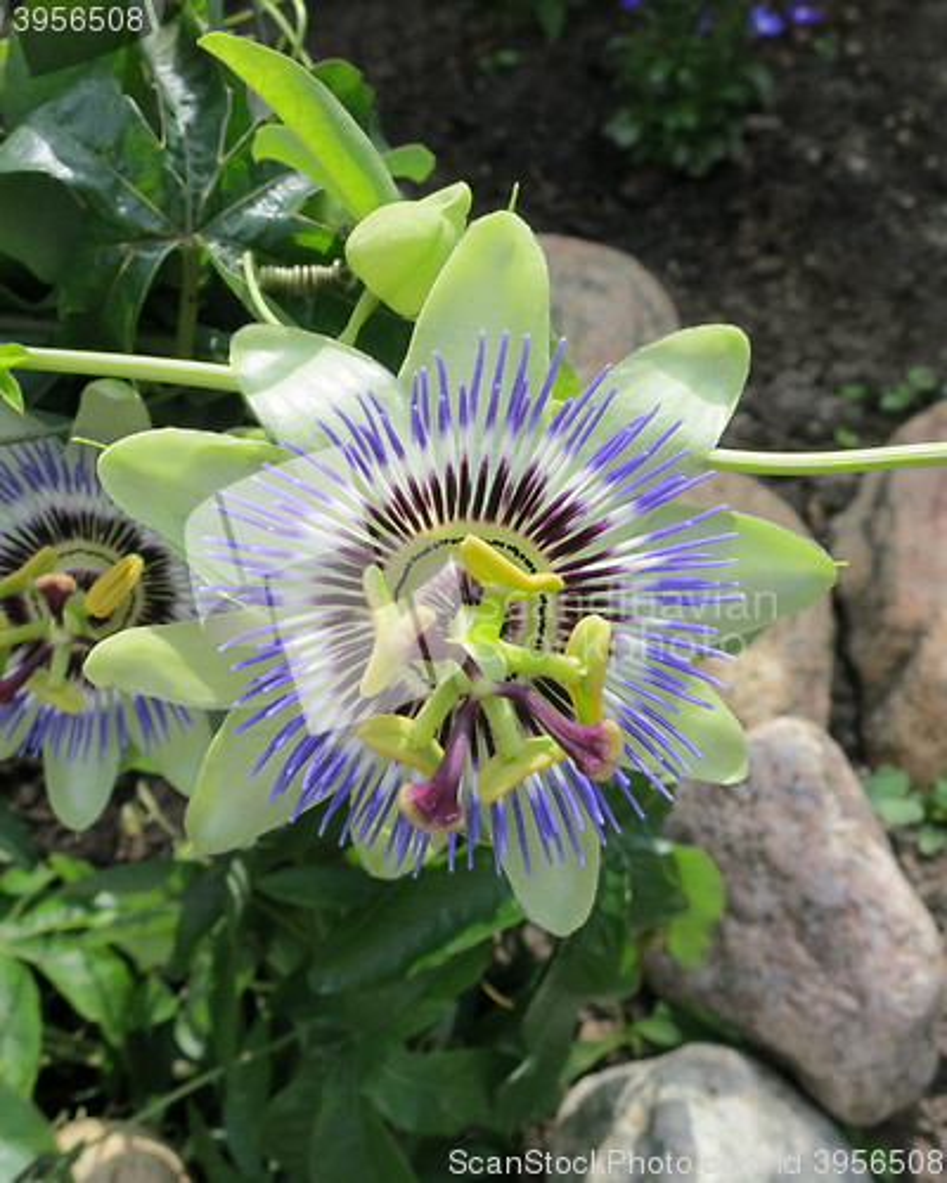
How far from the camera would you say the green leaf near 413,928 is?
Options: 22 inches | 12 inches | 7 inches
12 inches
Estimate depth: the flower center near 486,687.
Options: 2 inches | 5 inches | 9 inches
9 inches
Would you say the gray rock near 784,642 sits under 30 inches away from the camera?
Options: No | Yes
Yes
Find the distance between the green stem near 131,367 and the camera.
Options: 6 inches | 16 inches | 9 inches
9 inches
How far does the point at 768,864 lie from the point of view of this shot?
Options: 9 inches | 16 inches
16 inches
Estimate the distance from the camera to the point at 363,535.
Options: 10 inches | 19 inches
10 inches
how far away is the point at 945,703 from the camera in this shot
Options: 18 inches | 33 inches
18 inches
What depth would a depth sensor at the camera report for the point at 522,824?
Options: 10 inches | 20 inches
10 inches
